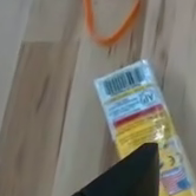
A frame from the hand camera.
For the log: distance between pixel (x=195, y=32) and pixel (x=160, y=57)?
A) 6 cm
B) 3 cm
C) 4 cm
B

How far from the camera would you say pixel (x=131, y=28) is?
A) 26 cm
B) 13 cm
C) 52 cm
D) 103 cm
A

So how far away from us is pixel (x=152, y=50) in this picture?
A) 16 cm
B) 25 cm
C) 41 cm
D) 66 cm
B

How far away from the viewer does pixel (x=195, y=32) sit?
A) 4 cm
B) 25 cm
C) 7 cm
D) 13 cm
B

